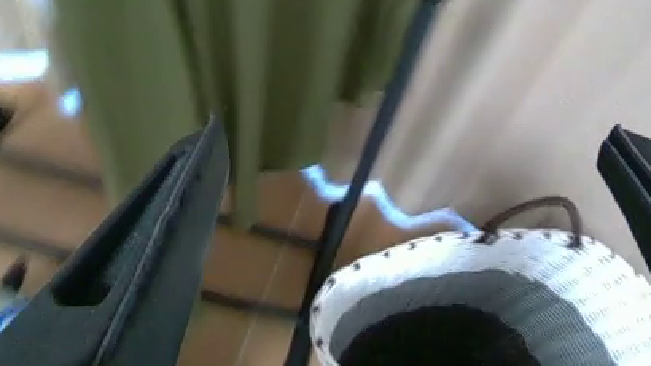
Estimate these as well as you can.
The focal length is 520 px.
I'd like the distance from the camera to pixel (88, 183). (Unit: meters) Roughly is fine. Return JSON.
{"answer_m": 1.06}
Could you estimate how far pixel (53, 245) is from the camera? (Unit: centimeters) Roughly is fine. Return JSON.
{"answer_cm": 100}
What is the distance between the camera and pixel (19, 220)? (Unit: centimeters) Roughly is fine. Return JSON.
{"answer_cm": 101}
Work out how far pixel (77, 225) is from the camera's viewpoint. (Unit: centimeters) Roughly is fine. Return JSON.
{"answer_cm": 102}
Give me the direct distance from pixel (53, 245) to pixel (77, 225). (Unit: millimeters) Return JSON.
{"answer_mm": 53}
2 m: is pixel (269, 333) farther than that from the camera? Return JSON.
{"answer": false}
